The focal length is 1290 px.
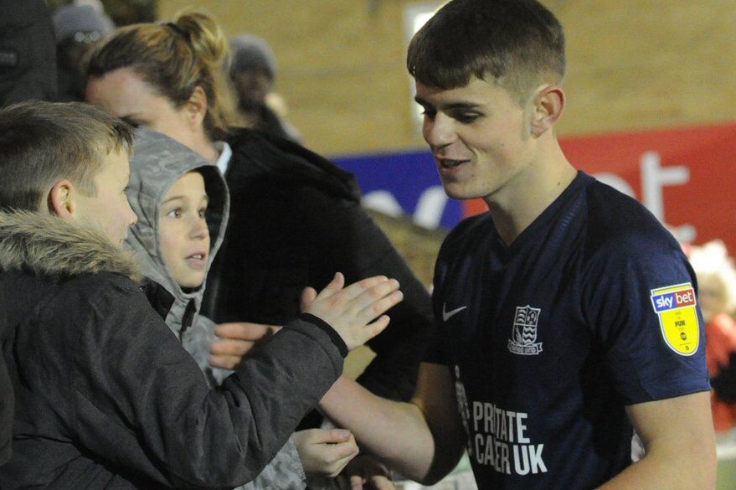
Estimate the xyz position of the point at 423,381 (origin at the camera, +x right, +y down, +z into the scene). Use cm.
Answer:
(13, 33, 311)

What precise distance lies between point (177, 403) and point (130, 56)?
1.47 meters

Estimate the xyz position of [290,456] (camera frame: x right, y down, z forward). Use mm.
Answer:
(-165, 452, 2753)

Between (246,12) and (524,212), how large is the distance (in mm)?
17983

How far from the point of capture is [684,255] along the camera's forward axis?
2603 mm

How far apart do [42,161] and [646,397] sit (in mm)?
1286

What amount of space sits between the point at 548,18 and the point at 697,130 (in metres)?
15.7

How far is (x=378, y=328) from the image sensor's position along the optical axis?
260 cm

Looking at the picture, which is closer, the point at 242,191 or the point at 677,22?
the point at 242,191

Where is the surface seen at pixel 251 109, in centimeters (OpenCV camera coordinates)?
(-59, -69, 657)

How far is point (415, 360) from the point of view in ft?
11.6

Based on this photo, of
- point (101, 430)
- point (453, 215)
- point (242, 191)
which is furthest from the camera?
point (453, 215)

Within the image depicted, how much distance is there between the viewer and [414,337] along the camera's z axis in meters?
3.58

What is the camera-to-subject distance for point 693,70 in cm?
1894

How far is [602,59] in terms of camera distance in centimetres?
1932

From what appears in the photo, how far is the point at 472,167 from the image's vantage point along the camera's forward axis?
281cm

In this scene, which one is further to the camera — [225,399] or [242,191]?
[242,191]

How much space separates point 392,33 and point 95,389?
1789cm

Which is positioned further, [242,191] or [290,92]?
[290,92]

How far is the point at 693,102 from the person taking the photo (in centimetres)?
1889

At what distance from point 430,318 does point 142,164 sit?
3.31 feet

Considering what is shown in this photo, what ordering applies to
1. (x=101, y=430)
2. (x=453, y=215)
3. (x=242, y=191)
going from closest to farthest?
(x=101, y=430) → (x=242, y=191) → (x=453, y=215)

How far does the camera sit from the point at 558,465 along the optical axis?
8.68ft
